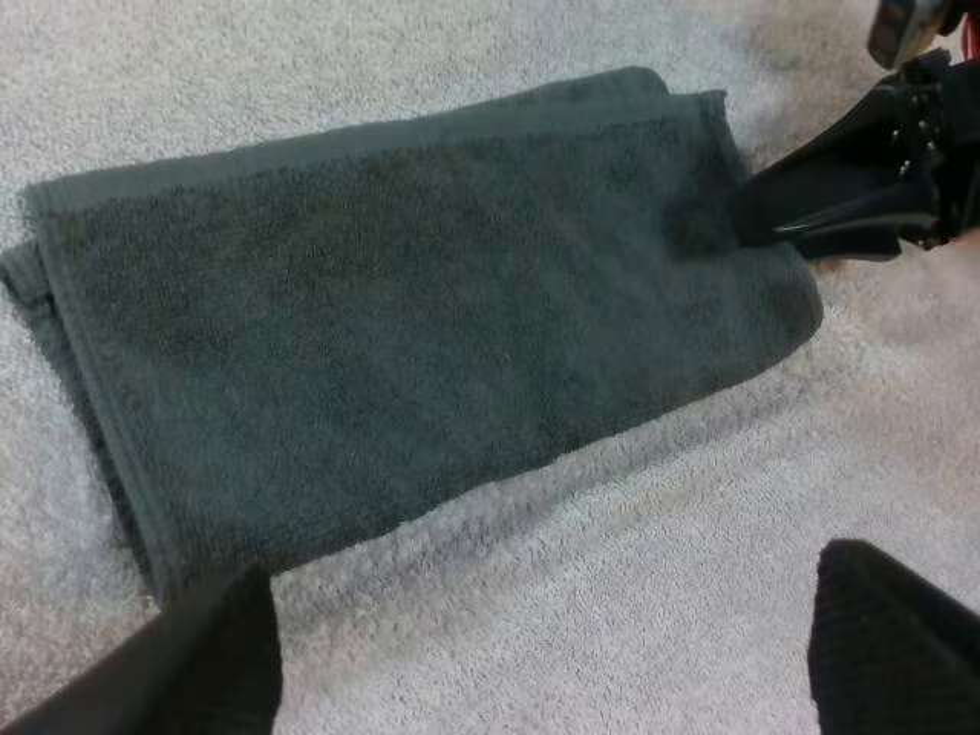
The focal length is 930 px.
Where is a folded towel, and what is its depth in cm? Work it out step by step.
Pixel: (400, 291)
Endpoints: (349, 127), (484, 482)
Size in the image = sqrt((484 - 349)^2 + (482 - 127)^2) = 380 px
Physical size: about 14.0 cm
Distance = focal length * physical size / size in the image = 930 * 14.0 / 380 = 34.3 cm
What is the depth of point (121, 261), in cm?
29.6
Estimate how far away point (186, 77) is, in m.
0.32
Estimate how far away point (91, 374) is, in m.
0.28
